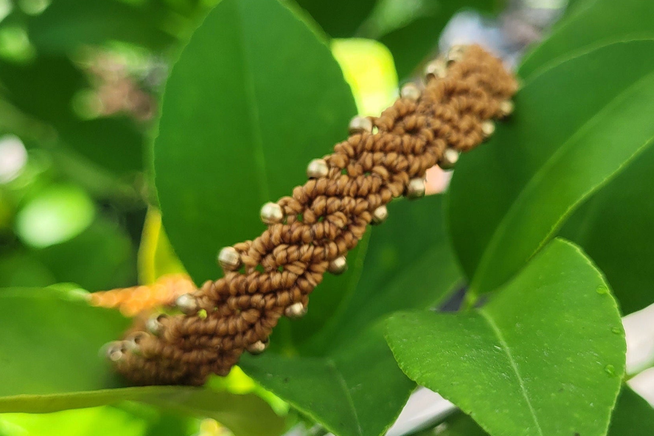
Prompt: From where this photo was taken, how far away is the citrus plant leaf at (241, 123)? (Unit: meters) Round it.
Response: Maybe 0.15 m.

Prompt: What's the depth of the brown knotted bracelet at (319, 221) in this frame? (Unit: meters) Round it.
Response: Looks like 0.13 m.

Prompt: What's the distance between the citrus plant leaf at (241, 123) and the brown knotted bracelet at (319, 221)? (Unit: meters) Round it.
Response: Straight line: 0.03 m.

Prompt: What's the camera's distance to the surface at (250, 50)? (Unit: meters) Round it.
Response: The depth is 0.15 m.

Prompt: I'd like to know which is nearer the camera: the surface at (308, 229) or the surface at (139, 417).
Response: The surface at (308, 229) is in front.

